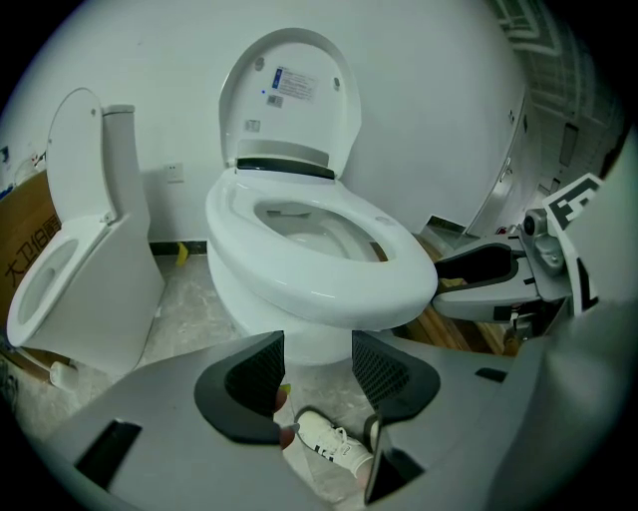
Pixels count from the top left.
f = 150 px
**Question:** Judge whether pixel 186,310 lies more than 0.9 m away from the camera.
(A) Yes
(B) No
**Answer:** B

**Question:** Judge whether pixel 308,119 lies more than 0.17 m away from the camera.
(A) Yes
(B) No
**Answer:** A

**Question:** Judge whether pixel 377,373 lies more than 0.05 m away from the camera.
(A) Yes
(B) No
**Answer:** A

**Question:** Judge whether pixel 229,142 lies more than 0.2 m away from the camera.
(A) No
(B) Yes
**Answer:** B

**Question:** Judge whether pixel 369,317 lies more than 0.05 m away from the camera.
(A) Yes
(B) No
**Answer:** A

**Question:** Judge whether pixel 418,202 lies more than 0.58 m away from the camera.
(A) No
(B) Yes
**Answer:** B

